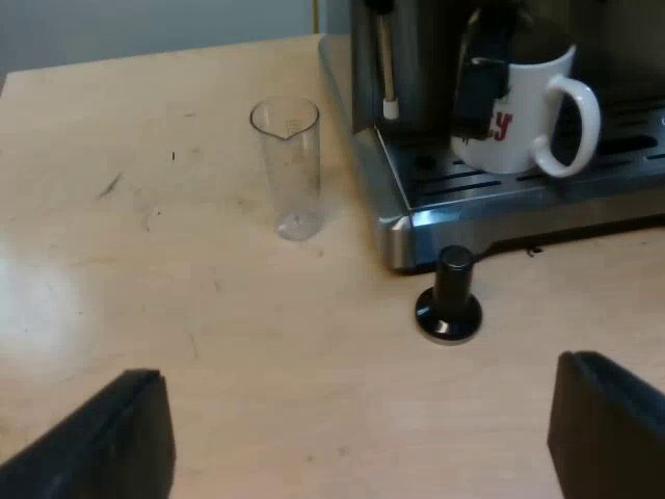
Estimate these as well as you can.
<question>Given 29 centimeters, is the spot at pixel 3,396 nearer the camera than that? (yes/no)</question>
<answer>No</answer>
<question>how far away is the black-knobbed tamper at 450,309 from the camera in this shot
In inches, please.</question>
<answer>17.4</answer>
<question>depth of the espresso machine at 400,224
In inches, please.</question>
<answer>18.5</answer>
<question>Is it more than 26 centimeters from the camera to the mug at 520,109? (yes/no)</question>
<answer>Yes</answer>
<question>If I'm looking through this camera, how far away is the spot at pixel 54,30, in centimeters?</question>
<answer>85.3</answer>
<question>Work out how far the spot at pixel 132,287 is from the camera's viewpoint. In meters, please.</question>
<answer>0.503</answer>
